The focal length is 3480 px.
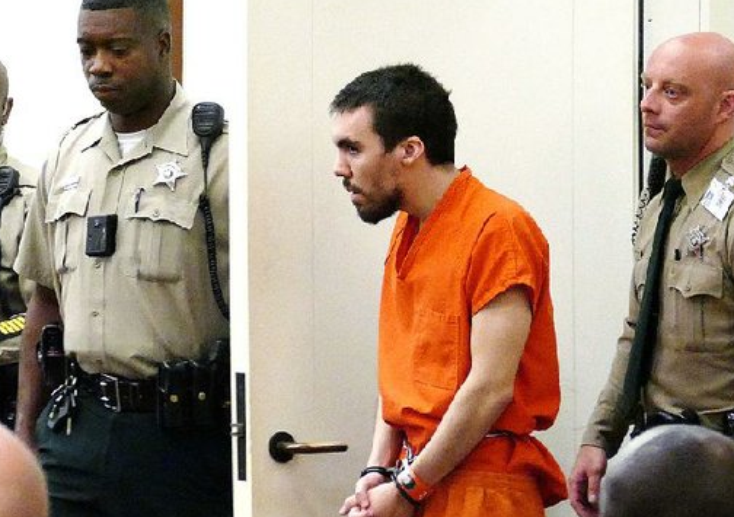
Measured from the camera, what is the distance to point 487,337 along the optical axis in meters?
6.32

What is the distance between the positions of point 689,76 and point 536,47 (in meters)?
0.86

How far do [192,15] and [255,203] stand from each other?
3.17 m

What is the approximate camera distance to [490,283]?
6.35 meters

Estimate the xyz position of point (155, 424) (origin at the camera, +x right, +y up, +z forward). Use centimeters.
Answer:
(-43, -33, 698)

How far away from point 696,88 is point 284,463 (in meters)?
1.09

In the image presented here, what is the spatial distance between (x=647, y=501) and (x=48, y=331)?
365 cm

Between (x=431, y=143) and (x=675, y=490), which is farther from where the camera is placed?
(x=431, y=143)

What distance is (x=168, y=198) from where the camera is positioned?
23.4 ft

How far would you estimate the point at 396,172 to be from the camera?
6507mm

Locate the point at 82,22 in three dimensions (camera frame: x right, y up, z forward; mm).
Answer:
(-589, 488, 7199)

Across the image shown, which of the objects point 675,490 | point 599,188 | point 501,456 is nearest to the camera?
point 675,490

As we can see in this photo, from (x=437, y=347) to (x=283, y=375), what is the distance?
19.4 inches

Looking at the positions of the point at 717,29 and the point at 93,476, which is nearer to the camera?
the point at 93,476

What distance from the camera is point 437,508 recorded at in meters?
6.45

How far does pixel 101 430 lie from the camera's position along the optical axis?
23.0 ft

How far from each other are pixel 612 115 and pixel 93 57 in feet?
4.13

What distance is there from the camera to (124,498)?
6.95 meters

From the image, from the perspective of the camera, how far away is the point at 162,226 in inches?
279

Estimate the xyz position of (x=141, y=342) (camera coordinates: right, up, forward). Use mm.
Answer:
(-453, -170, 7000)

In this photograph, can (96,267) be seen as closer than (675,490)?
No

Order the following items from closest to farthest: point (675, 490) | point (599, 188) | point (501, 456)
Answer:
point (675, 490)
point (501, 456)
point (599, 188)

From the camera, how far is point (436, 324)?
6437 millimetres
